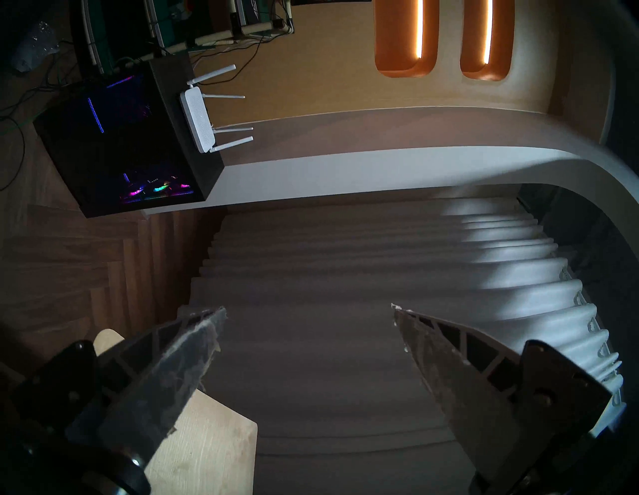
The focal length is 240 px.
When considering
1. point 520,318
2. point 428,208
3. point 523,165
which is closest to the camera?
point 523,165

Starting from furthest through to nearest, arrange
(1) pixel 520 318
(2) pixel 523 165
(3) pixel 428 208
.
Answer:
(3) pixel 428 208 → (1) pixel 520 318 → (2) pixel 523 165

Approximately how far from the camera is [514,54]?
3.713 feet

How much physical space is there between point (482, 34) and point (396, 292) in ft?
5.882

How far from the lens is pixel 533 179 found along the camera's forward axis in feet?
3.558

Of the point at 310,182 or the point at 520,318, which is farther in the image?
the point at 520,318

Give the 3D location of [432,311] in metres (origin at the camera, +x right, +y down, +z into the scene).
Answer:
(0.690, 0.384, 1.368)

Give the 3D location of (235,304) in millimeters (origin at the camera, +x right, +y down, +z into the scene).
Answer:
(-500, 371, 1510)

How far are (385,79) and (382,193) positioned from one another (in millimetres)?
974

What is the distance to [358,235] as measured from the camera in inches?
74.39

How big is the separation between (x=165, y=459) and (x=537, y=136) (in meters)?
1.828

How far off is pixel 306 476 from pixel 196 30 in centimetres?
175.8

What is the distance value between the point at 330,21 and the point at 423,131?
2.602 ft

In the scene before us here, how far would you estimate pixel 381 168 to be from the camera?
3.516 feet

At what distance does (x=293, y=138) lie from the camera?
119.8 cm

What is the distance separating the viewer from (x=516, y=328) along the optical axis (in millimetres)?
1223

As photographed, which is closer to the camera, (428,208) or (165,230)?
(165,230)

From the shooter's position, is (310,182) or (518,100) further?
(518,100)

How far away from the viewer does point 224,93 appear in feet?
4.542

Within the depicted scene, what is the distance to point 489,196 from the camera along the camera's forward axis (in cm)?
214.8

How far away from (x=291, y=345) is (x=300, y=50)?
5.362 feet

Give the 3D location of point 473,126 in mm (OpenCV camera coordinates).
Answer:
(833, -624, 1150)

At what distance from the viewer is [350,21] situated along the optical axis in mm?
1133
